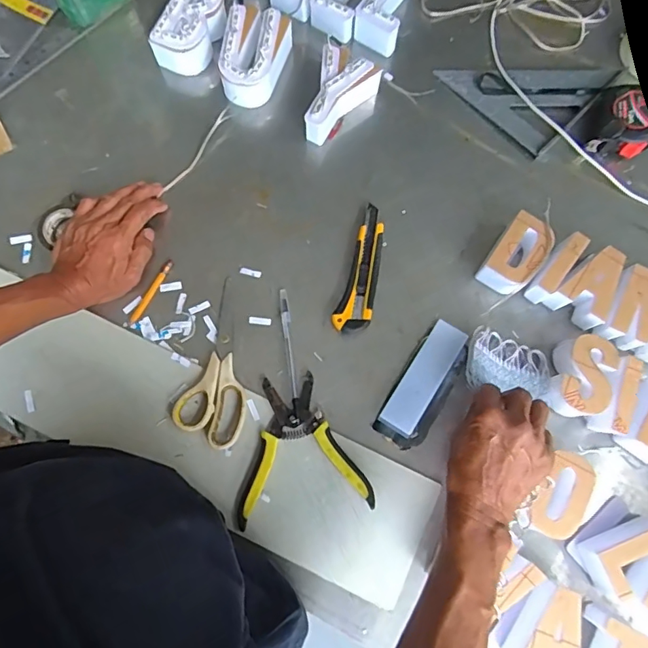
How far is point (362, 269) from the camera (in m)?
0.568
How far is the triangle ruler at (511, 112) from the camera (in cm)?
64.7
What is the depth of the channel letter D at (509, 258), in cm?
57.2
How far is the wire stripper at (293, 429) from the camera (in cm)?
53.3
